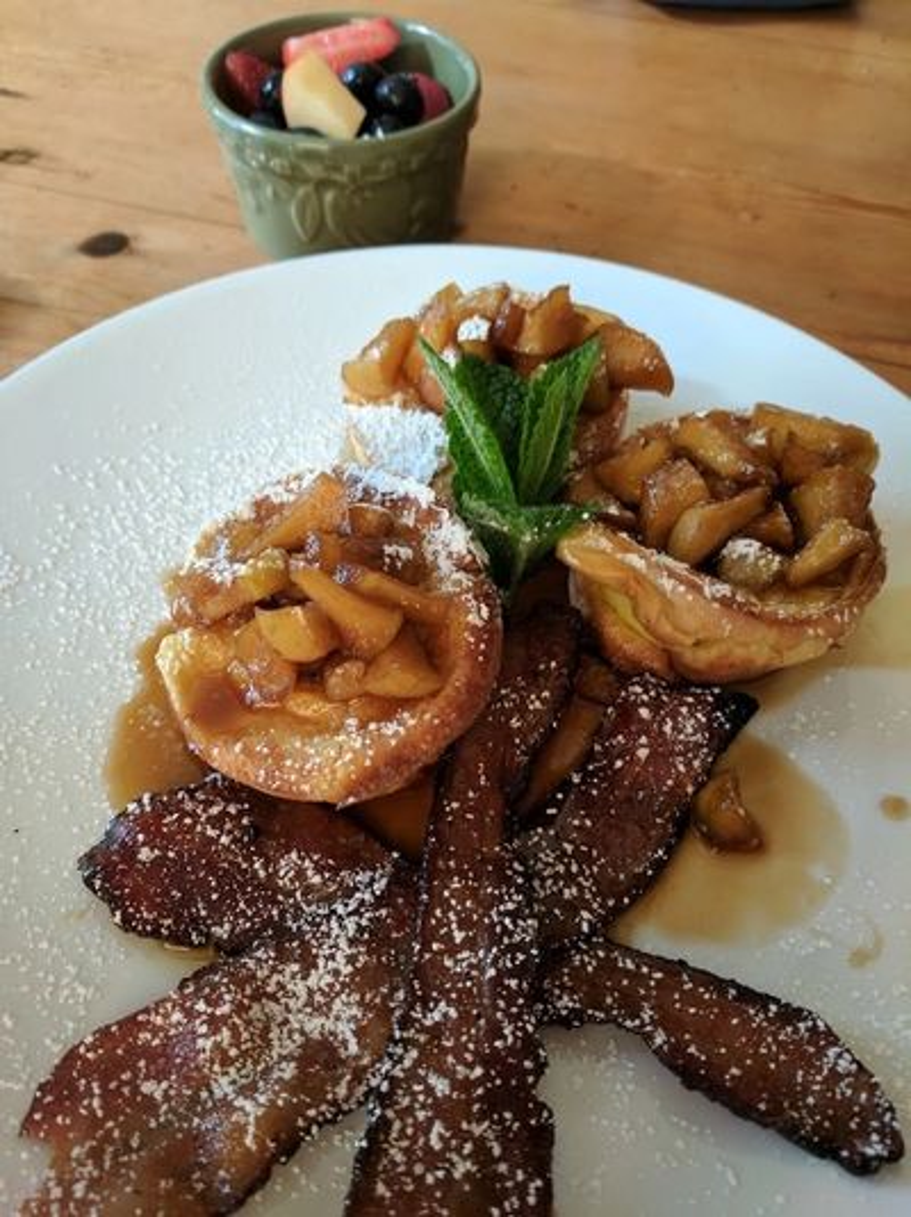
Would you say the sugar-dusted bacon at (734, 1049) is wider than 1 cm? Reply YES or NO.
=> YES
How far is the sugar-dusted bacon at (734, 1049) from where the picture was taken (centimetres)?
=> 37.3 cm
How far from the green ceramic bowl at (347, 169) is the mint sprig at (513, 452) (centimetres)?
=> 12.7 cm
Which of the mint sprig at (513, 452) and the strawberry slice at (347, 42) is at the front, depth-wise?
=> the mint sprig
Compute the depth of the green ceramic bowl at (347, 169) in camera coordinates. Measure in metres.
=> 0.534 m
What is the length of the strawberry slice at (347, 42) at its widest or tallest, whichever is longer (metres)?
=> 0.036 m
